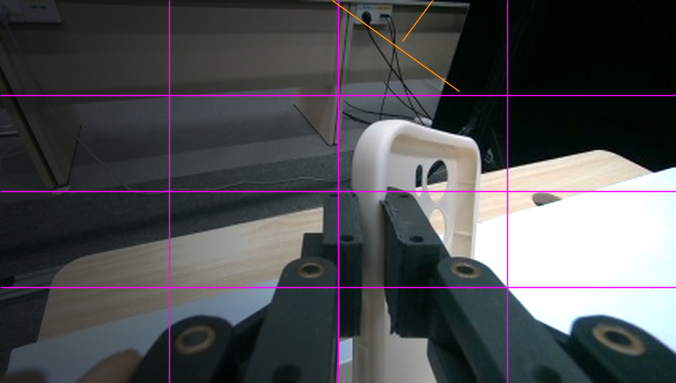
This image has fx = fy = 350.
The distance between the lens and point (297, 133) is 1.8m.
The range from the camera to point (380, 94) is 2.2m.
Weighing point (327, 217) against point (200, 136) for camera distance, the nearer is point (327, 217).
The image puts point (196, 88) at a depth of 1.3m.
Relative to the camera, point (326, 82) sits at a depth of 1.5m.
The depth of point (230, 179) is 1.5m.
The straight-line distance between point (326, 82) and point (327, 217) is 1.5m.
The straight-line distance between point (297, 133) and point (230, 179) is 0.5m.
